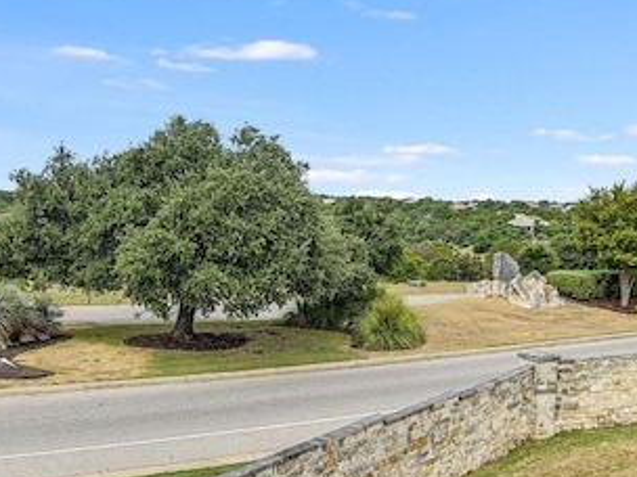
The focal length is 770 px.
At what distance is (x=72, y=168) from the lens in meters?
23.5

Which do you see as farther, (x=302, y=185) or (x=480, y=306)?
(x=480, y=306)

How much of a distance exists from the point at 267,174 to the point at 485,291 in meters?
17.5

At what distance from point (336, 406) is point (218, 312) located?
51.2ft

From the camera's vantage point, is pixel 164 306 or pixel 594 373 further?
pixel 164 306

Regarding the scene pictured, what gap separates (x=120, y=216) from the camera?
2099cm

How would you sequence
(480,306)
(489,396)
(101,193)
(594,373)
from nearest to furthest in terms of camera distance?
1. (489,396)
2. (594,373)
3. (101,193)
4. (480,306)

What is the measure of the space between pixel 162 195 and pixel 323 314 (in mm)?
7878

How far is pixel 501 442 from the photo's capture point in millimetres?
12246

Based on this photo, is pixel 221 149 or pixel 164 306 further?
pixel 221 149

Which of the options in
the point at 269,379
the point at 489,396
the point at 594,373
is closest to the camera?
the point at 489,396

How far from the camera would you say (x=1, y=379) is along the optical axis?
17.0 m

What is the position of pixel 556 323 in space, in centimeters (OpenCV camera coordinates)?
(912, 329, 3034)

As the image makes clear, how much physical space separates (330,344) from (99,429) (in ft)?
35.0

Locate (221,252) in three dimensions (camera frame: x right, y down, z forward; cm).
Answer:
(-249, 35, 1944)

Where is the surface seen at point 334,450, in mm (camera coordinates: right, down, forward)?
(162, 2336, 8496)

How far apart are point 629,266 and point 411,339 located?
14.5 metres

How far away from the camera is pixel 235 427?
1419 centimetres

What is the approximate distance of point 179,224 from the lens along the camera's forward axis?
19751 mm

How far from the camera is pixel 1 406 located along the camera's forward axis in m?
15.3

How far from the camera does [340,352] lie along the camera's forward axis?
886 inches

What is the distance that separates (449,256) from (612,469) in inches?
1844

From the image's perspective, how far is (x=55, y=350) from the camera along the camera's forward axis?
811 inches
